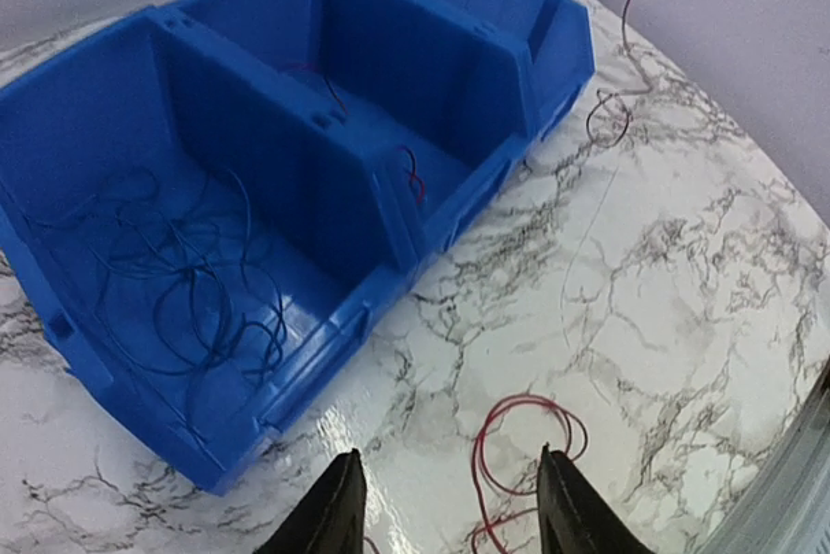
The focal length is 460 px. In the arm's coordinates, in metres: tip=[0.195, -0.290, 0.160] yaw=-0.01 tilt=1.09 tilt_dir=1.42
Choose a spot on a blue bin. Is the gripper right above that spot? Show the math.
Blue bin: pixel (241, 166)
Spot straight below the gripper: (376, 506)
Offset right in the picture ~ -0.103 m
Offset up in the picture ~ 0.181 m
Picture right, in the arm's axes = (cos(yaw), sin(yaw)) = (cos(-0.01), sin(-0.01)) = (1.000, -0.010)
Picture up, in the arm's axes = (-sin(yaw), cos(yaw)) = (0.010, 1.000)
Move = offset right * picture right + offset up * picture up = -0.103 * (1.000, -0.010) + 0.181 * (0.010, 1.000) = (-0.101, 0.182) m
Target = tip + move = (0.195, -0.290) + (-0.101, 0.182) = (0.094, -0.108) m
Distance to move = sqrt((-0.101)**2 + 0.182**2) = 0.208 m
Lined up (within 0.02 m)? 0.208 >= 0.02, so no
